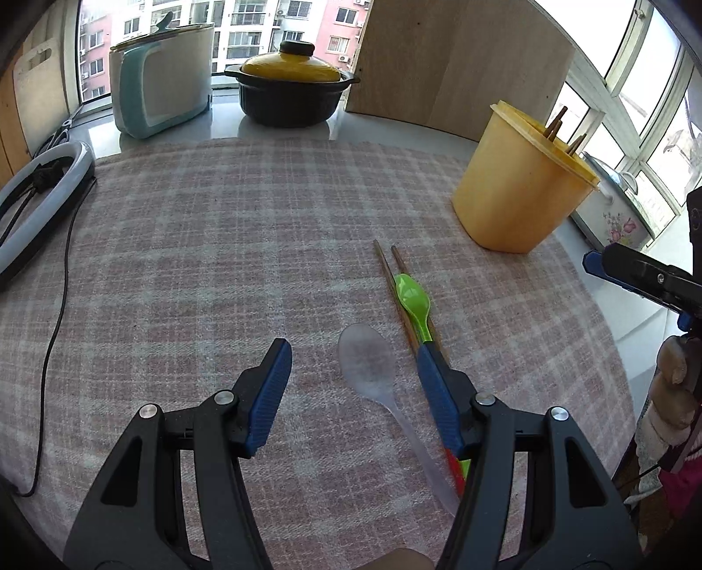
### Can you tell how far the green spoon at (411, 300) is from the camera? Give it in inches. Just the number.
7.7

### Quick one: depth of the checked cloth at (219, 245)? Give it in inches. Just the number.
7.5

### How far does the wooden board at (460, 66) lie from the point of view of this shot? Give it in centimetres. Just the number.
37.7

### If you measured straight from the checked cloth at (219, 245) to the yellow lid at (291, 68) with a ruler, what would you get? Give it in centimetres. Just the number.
25.4

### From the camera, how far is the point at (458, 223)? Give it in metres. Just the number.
0.288

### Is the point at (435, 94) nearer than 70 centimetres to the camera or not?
Yep

